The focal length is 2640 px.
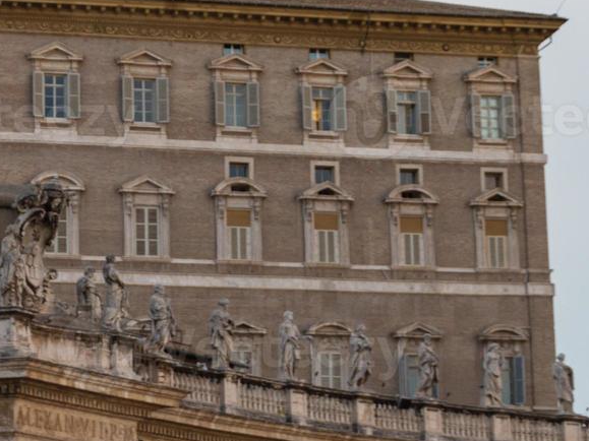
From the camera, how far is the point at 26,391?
50.8 metres

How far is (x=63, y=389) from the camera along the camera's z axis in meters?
52.0

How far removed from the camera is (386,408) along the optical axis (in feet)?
227

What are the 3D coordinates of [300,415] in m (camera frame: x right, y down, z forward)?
(0.15, 4.77, 64.98)

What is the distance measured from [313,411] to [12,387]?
1659 centimetres

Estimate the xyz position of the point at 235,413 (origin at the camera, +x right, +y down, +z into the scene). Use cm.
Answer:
(-138, 450, 6190)

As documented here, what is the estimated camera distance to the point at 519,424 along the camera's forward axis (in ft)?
241

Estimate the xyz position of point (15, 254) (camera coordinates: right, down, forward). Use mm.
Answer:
(-5562, 684, 52615)

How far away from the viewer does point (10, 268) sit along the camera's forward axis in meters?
52.3

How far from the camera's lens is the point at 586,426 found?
7534cm

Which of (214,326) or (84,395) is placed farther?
(214,326)

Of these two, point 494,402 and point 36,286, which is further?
point 494,402

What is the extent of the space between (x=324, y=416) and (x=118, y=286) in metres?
7.62

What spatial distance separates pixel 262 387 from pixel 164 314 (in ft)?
11.1

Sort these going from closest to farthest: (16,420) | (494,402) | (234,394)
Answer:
(16,420) < (234,394) < (494,402)

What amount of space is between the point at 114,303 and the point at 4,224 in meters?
7.03

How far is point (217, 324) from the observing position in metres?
66.3

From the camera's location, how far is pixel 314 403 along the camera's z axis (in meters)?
66.1

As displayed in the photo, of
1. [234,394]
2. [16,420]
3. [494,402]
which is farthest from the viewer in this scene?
[494,402]

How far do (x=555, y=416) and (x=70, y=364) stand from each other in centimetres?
2473

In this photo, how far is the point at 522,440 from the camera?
73379mm

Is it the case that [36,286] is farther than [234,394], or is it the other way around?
[234,394]

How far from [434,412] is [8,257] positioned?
20558 millimetres
